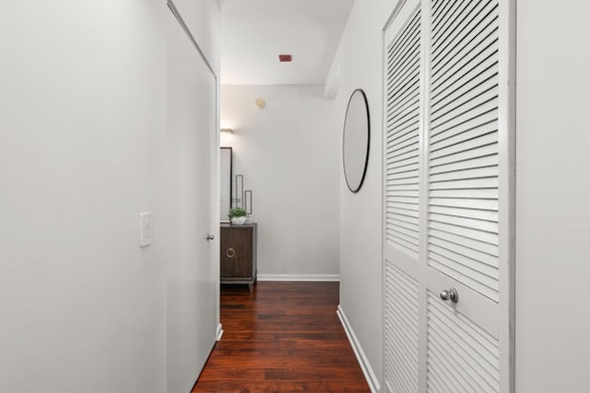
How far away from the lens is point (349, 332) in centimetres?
281

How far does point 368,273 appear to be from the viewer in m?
2.25

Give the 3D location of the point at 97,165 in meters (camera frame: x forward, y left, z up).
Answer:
(0.99, 0.57, 0.09)

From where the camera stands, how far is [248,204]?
4694mm

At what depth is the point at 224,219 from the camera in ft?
15.2

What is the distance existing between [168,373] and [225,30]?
8.95ft

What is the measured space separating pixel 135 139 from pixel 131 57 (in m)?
0.28

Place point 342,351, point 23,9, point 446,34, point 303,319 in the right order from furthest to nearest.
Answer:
1. point 303,319
2. point 342,351
3. point 446,34
4. point 23,9

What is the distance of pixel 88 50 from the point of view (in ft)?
3.09

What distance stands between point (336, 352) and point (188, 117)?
6.31 ft

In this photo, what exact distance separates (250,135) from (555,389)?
170 inches

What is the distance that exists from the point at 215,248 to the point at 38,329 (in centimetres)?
194

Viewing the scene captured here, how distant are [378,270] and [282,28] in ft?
7.30

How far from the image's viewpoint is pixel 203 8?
2.25m

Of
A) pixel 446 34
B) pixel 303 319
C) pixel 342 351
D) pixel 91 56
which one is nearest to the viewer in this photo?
pixel 91 56

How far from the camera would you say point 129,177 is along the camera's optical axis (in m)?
1.20

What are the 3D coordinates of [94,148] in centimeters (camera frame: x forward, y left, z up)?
(98, 56, 14)

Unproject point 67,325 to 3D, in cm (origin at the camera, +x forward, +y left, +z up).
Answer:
(86, 57, -32)

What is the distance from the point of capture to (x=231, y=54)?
11.9 feet

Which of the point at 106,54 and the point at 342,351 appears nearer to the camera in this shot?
the point at 106,54

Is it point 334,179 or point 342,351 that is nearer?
point 342,351

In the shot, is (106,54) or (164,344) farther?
(164,344)

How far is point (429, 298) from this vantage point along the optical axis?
1.35 meters
